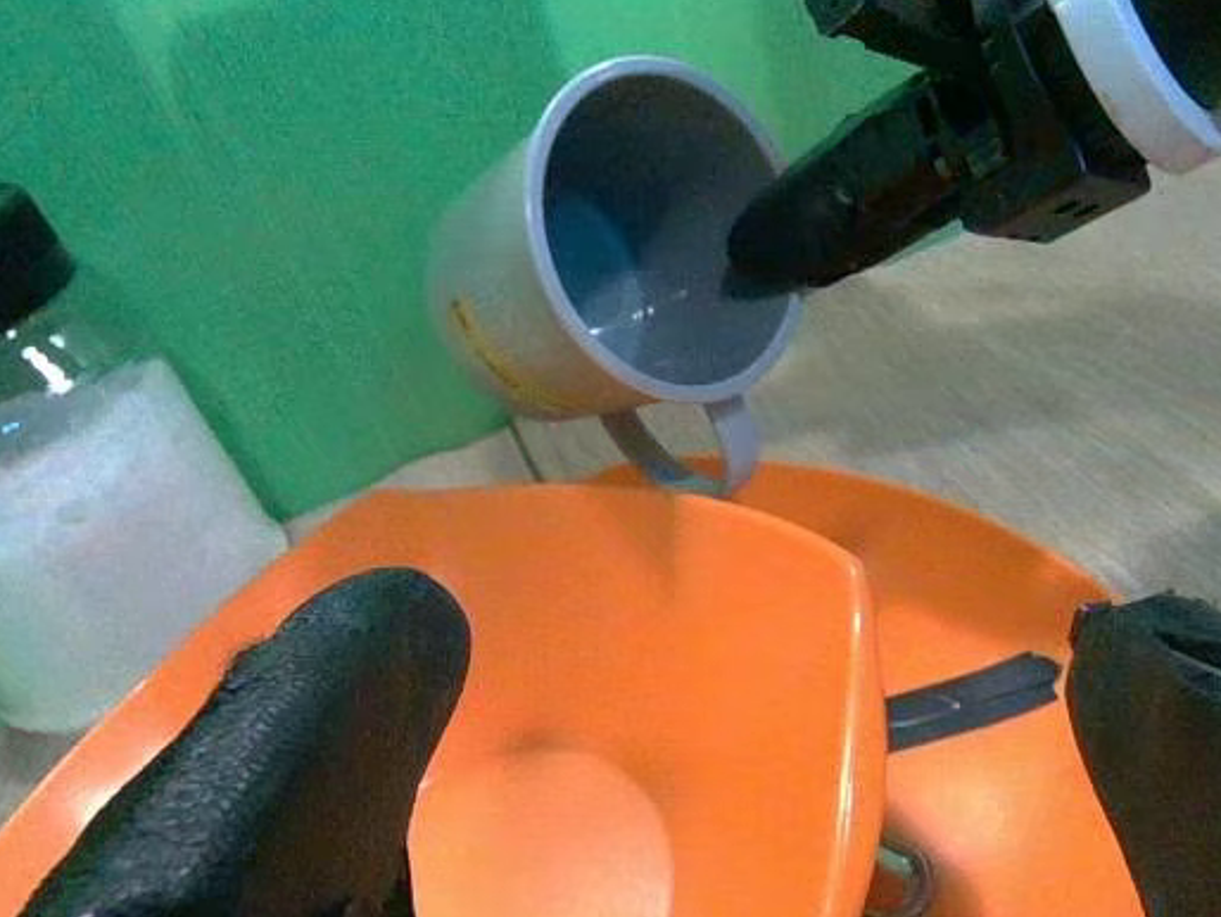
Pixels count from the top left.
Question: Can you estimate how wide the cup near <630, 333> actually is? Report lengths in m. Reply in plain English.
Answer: The breadth of the cup near <630, 333> is about 0.089 m.

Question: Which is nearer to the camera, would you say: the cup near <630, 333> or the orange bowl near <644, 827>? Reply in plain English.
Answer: Checking the cup near <630, 333> against the orange bowl near <644, 827>, the one with less depth is the orange bowl.

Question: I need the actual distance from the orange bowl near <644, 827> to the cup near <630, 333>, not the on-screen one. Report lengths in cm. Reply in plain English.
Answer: The straight-line distance between the orange bowl near <644, 827> and the cup near <630, 333> is 13.9 cm.

